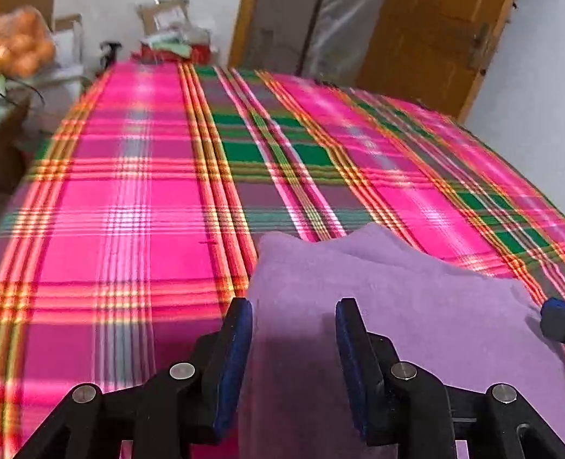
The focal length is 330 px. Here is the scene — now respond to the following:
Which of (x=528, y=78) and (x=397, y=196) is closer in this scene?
(x=397, y=196)

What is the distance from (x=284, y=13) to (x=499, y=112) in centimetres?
125.9

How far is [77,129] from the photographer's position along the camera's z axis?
0.29m

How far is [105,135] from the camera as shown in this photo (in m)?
0.29

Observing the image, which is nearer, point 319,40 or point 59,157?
point 59,157

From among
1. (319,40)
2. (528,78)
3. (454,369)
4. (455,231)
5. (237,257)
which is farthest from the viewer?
(319,40)

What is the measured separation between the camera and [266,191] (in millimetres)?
283

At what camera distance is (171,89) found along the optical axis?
42.2 cm

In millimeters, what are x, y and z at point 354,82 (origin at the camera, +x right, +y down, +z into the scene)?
(464, -957, 1990)

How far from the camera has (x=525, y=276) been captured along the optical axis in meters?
0.27

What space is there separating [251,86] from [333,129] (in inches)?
6.53

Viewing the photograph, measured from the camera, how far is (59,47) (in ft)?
3.63

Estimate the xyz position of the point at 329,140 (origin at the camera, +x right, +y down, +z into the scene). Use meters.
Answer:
(0.055, -0.105, 0.385)

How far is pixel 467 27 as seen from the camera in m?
0.96

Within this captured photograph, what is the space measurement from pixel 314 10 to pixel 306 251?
1.93 m

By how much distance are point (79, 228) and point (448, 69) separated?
135.4 cm

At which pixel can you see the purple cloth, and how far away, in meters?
(408, 336), 0.151 meters

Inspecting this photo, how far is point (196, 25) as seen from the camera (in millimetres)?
1327
